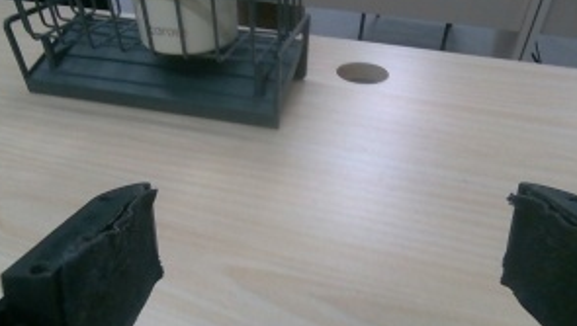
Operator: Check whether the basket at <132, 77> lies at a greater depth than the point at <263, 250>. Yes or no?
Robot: Yes
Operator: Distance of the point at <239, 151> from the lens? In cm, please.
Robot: About 30.8 cm
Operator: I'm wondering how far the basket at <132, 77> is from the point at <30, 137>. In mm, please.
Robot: About 92 mm
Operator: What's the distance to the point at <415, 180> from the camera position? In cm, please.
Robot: About 28.5 cm
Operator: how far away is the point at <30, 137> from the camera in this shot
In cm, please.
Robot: About 31.9 cm
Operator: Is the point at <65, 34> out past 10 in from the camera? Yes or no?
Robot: Yes
